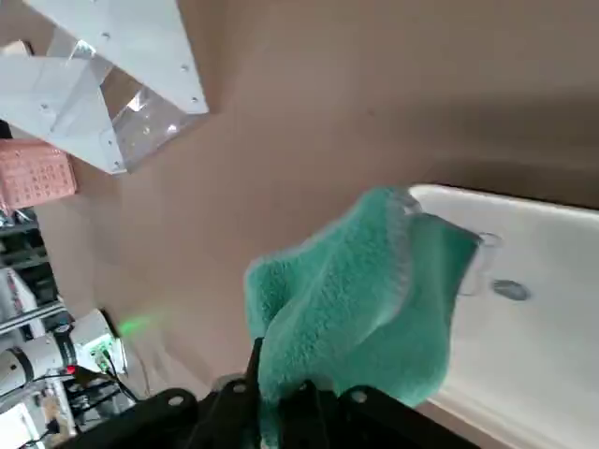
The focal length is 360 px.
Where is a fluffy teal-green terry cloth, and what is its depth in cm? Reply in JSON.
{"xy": [350, 308], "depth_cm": 12.9}
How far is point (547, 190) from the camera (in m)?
0.261
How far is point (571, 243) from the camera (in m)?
0.259
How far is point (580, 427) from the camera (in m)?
0.286
